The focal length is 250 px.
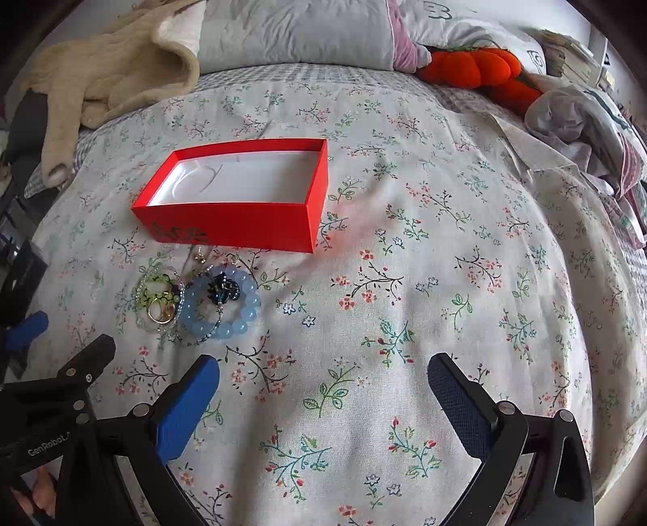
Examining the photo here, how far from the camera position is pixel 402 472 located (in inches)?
4.97

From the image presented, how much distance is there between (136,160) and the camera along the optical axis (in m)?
0.315

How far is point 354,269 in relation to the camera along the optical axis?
0.201 metres

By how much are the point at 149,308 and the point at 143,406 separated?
164 mm

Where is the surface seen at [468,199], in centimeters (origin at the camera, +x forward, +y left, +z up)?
(25.4, -17.5, 10.4)

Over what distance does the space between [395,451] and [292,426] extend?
2.79 inches

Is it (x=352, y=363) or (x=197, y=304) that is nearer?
(x=352, y=363)

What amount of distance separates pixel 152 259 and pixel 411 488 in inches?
11.89

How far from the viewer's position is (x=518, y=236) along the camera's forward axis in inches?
8.93

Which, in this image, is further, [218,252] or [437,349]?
[218,252]

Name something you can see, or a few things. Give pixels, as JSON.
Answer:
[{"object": "orange plush", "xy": [473, 68]}, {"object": "green bead bracelet", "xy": [155, 285]}, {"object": "blue bead bracelet", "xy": [220, 328]}]

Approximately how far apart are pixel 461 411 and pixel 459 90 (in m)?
0.795

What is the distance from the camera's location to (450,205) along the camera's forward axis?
0.816 feet

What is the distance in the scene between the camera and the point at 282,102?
347mm

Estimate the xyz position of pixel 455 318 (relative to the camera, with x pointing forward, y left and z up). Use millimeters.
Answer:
(185, -109, -28)

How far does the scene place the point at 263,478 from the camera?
11.8cm

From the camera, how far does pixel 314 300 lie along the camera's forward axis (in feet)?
0.625

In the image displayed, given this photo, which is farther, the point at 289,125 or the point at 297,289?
the point at 289,125
